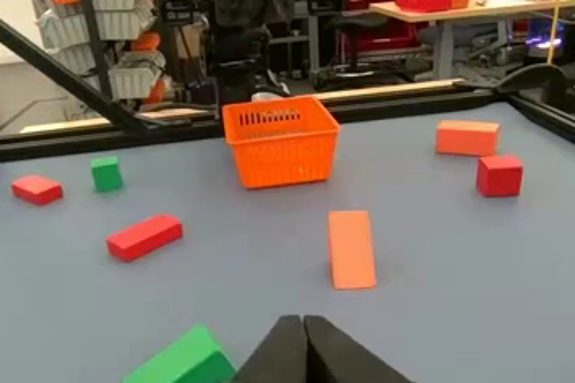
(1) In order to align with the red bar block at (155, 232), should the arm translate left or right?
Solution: left
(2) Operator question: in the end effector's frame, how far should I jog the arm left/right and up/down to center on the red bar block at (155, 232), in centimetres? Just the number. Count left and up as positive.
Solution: 9.1, -9.2
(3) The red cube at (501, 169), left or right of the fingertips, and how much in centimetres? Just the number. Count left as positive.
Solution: -21.0
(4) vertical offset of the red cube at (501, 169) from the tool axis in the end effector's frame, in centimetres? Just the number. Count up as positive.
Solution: -4.4
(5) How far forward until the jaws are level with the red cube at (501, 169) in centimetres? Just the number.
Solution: 35.8
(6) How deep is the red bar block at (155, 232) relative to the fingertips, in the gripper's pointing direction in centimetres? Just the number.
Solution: 32.6
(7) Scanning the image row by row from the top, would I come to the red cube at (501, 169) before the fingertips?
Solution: yes
